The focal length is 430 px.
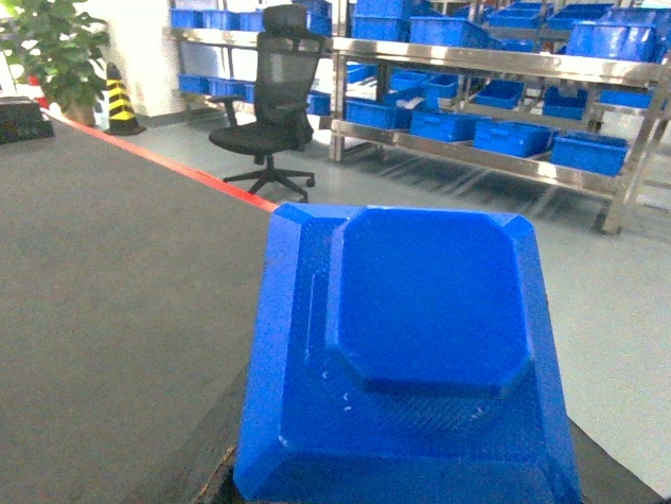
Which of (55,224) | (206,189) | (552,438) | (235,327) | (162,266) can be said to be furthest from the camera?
(206,189)

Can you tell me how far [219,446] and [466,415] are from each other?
1.48 inches

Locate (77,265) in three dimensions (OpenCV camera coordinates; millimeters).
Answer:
(-326, 18, 546)

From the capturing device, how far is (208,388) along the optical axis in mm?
370

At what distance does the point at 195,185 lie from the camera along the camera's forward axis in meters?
0.81

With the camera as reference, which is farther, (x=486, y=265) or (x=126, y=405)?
(x=126, y=405)

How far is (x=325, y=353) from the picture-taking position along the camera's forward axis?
6.0cm

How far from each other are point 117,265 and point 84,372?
19.8cm

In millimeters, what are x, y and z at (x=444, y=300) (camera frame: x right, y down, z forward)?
(16, 7, 62)

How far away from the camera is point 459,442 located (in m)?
0.06

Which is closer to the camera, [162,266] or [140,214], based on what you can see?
[162,266]

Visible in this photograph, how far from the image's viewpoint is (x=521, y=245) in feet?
0.22

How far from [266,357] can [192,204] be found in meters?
0.72

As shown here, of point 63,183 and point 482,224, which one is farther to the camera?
point 63,183

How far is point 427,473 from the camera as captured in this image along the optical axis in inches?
2.34

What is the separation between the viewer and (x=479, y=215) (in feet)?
0.23

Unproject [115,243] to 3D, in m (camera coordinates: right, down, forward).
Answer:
(-0.308, -0.012, 0.604)

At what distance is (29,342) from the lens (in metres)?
0.41

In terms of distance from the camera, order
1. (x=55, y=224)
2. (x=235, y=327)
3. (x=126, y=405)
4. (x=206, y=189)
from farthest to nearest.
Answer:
(x=206, y=189), (x=55, y=224), (x=235, y=327), (x=126, y=405)

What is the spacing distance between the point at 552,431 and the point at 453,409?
15 mm

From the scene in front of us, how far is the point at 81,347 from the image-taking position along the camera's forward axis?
410mm
